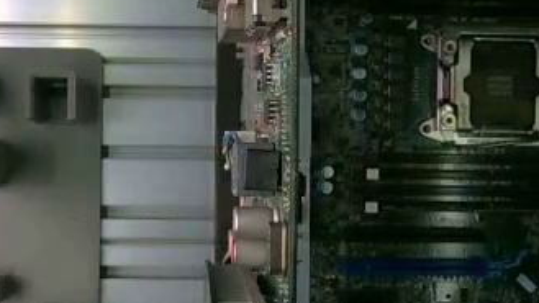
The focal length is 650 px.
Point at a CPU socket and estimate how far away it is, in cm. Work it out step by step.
Location: (502, 76)
Endpoints: (498, 27), (498, 144)
Size in pixels = 144 - 27 = 117 px
True size ≈ 7.5 cm
Distance from the camera = focal length · true size / size in pixels = 650 · 7.5 / 117 = 41.7 cm
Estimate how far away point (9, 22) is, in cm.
42.6
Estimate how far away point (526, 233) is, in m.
0.411
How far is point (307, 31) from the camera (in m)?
0.408
